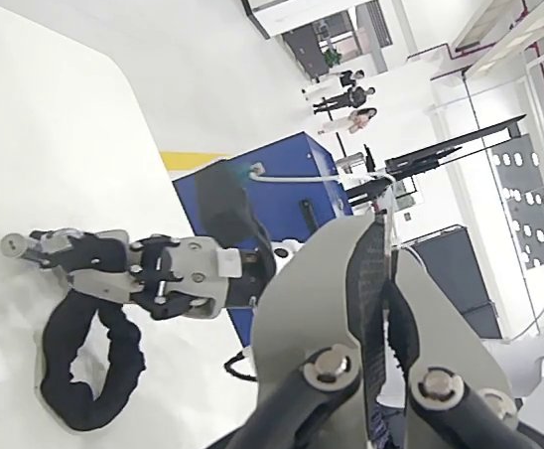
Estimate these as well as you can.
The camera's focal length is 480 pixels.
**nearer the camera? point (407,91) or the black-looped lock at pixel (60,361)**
The black-looped lock at pixel (60,361)

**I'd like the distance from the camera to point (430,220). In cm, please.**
614.6 centimeters

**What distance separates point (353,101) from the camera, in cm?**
628.4 centimeters

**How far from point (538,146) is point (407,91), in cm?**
206.3 centimeters

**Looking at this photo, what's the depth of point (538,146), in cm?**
625.5 centimeters

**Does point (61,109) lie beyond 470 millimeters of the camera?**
Yep

